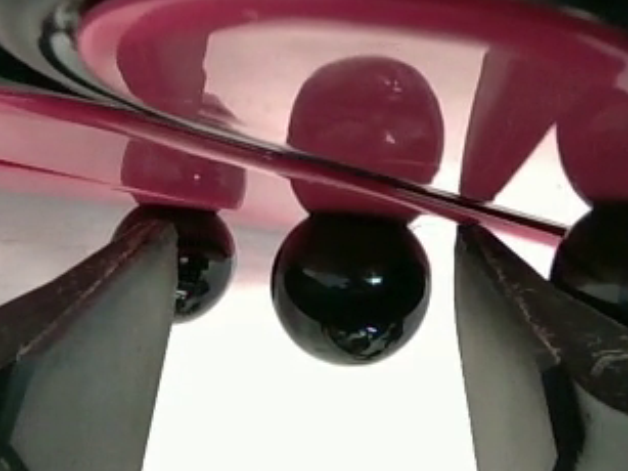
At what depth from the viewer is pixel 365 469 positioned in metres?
0.304

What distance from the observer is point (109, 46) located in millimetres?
66

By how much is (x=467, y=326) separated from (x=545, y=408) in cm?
5.1

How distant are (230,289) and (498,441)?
15.6 cm

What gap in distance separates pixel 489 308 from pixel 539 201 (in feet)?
0.062

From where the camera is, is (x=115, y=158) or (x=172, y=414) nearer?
(x=115, y=158)

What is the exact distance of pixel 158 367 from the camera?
5.55 inches

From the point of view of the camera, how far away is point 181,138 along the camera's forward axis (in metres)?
0.104

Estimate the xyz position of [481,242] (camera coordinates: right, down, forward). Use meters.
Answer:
(0.027, 0.001, 0.130)

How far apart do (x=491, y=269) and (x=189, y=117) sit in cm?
5.1

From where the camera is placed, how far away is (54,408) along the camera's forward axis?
0.092m

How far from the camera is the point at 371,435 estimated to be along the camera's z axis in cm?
30.5

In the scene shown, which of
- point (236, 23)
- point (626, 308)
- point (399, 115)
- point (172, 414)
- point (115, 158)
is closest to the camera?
point (236, 23)

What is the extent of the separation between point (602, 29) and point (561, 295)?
0.198 feet

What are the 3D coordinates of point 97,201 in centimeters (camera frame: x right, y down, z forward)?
(-5.5, -0.9, 20.7)

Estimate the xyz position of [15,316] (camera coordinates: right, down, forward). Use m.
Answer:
(-0.036, 0.010, 0.100)

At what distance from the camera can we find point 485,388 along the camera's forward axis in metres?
0.116

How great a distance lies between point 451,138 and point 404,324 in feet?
0.241

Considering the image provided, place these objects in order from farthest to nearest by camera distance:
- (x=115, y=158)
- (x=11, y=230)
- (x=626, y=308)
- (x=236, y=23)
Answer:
(x=11, y=230)
(x=115, y=158)
(x=626, y=308)
(x=236, y=23)

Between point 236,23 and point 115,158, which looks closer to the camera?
point 236,23

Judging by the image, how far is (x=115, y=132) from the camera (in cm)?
10.5

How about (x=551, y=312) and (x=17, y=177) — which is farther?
(x=17, y=177)

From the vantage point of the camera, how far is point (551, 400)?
0.079 meters
